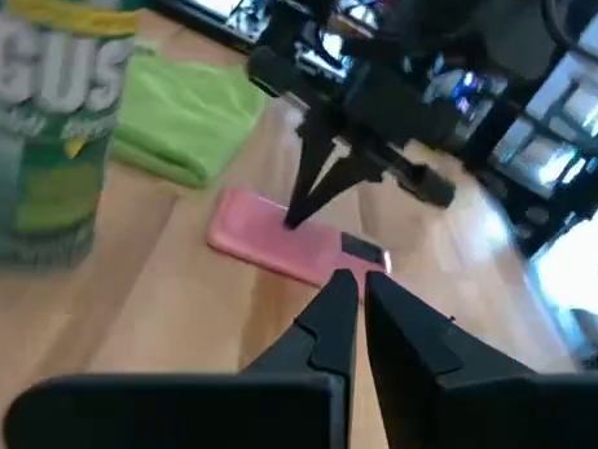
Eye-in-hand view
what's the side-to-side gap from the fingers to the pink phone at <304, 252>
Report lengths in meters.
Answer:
0.026 meters left
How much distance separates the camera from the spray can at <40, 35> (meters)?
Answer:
0.157 meters
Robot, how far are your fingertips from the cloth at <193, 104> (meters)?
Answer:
0.359 meters
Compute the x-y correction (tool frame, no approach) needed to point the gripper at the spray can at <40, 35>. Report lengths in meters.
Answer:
0.118 meters left / 0.068 meters up
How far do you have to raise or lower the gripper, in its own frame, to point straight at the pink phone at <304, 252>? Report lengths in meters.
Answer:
0.079 meters down
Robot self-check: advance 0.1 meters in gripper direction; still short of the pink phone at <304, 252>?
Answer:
Yes
